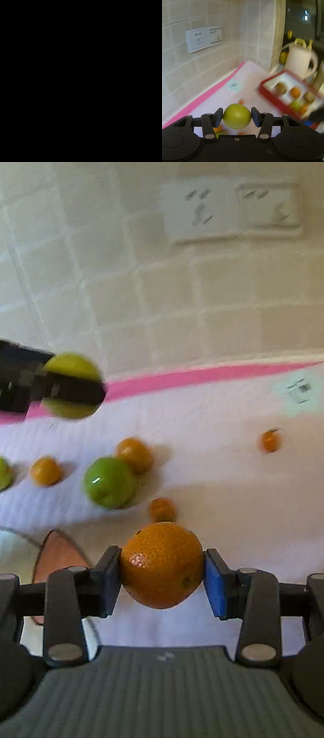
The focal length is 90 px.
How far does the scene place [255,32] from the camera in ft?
1.411

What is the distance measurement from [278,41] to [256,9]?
23.5 cm

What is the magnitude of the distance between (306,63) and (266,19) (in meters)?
0.329

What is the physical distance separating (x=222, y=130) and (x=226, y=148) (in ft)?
0.853

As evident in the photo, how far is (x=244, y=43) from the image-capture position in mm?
500

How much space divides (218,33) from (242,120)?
1.190 ft

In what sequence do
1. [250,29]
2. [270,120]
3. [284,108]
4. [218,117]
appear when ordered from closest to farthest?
[270,120], [218,117], [284,108], [250,29]

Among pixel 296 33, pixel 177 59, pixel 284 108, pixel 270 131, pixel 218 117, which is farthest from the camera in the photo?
pixel 296 33

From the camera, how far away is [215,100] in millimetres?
370

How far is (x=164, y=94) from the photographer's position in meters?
0.228

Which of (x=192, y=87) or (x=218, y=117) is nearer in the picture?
(x=218, y=117)

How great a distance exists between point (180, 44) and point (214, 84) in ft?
0.833

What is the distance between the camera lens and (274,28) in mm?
371

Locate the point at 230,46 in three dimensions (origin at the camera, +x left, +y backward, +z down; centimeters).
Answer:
(6.2, -45.7, -17.8)

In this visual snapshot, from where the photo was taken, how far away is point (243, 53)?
0.540 m

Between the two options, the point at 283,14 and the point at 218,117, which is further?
the point at 283,14

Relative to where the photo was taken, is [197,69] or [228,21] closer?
[197,69]

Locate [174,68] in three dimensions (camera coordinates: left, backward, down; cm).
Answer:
(22.3, -24.3, -4.7)

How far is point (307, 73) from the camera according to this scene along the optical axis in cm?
49.5

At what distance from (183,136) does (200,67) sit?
0.336 metres

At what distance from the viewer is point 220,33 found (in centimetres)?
36.1

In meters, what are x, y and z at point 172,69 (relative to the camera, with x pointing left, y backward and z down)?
(0.229, -0.236, -0.042)

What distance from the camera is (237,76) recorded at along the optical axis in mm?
483
